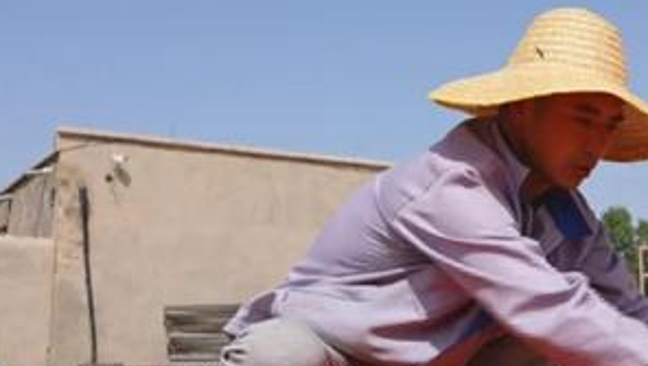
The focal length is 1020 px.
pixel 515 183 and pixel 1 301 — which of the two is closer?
pixel 515 183

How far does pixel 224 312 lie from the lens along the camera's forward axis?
11.9 m

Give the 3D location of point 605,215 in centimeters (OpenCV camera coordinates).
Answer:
(700, 82, 2490)

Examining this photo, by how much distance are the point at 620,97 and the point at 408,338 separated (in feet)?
2.57

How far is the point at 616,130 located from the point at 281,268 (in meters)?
11.8

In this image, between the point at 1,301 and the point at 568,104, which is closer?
the point at 568,104

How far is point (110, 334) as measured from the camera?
13.2 meters

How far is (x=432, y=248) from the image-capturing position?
2366 mm

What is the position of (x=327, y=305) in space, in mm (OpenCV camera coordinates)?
(10, 303, 2540)

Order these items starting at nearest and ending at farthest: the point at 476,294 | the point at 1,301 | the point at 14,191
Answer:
the point at 476,294, the point at 1,301, the point at 14,191

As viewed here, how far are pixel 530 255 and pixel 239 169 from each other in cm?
1217

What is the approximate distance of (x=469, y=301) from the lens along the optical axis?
2.50m

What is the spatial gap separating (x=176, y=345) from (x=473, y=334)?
29.4 feet

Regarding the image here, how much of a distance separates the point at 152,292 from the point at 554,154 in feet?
37.5

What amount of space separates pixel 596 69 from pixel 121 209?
454 inches

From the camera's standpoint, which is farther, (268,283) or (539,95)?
(268,283)

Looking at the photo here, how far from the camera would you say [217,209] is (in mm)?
14067

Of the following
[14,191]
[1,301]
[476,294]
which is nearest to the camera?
[476,294]

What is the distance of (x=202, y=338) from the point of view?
11.1 meters

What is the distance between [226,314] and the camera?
38.9 ft

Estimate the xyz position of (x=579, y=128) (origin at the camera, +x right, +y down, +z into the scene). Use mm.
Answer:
(624, -134, 2450)

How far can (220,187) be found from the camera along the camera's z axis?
14.1 meters

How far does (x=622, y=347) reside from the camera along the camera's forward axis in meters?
2.14
